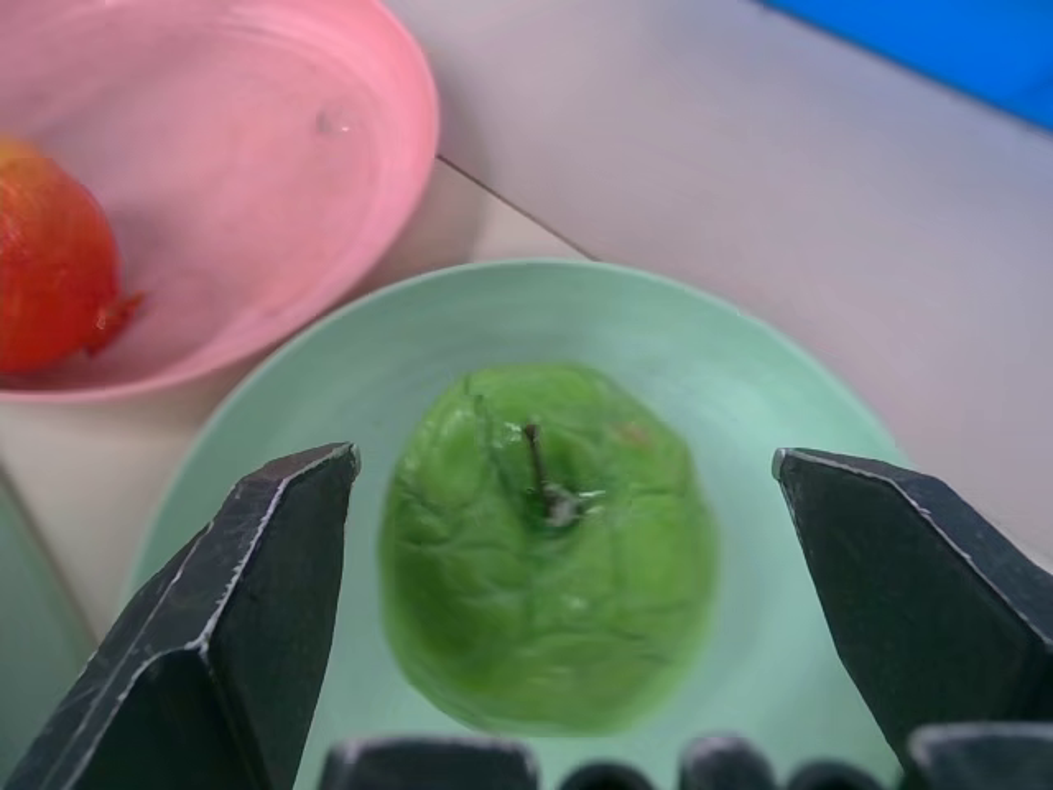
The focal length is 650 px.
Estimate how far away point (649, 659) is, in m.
0.098
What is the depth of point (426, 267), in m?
0.212
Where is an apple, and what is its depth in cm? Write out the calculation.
Pixel: (553, 542)
Opposite edges: (379, 549), (716, 549)
Size in the image = 716 - 379 = 337 px
Real size ≈ 5.7 cm
Distance from the camera = focal length * real size / size in the image = 650 * 5.7 / 337 = 11.0 cm
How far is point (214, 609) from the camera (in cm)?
5.9
